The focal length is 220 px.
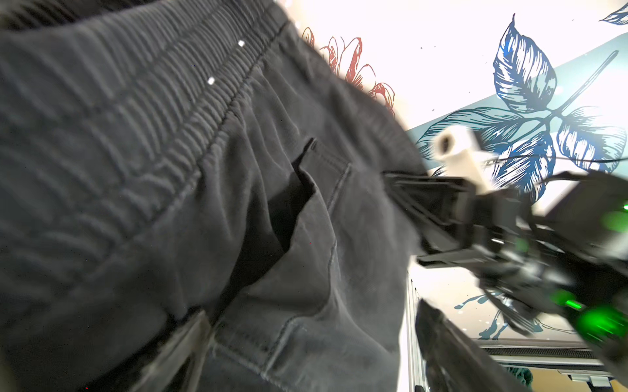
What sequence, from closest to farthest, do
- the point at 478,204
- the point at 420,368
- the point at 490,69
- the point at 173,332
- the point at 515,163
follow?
the point at 173,332
the point at 478,204
the point at 490,69
the point at 515,163
the point at 420,368

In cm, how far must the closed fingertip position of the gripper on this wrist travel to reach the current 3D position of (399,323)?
10.3

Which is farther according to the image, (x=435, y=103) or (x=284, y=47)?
(x=435, y=103)

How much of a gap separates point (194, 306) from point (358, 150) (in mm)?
160

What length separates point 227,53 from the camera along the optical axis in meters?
0.10

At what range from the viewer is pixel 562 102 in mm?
313

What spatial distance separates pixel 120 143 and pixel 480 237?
21.2 centimetres

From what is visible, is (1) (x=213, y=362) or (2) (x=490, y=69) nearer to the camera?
(1) (x=213, y=362)

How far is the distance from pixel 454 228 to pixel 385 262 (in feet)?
0.20

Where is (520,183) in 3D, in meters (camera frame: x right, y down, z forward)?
(0.360, -0.013, 0.380)

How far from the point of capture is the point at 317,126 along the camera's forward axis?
0.538 ft

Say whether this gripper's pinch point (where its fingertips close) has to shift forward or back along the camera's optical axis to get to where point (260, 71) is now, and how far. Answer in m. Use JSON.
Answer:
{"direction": "forward", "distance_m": 0.024}

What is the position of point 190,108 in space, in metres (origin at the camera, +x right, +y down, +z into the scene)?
(-0.046, -0.029, 0.083)

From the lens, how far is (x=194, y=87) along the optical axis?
0.278 ft

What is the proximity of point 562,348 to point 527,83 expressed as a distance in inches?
22.47

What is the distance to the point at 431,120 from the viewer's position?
376 mm

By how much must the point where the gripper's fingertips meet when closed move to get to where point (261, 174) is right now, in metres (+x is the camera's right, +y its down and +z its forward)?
(-0.026, -0.058, 0.015)

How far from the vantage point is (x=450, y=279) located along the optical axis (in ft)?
1.71

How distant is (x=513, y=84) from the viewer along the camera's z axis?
0.32 m

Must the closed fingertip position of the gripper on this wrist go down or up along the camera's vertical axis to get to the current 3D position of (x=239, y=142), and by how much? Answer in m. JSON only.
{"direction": "up", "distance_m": 0.071}

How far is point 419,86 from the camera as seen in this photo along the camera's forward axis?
357 mm

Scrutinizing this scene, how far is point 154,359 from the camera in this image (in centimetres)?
6.6

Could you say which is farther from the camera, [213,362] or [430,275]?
[430,275]

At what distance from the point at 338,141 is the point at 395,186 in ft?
0.21

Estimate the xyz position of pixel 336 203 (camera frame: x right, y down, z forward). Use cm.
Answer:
(1.7, 0.8, 15.7)

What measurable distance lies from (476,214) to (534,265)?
2.29 inches

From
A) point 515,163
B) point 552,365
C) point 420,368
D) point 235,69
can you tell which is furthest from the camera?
point 552,365
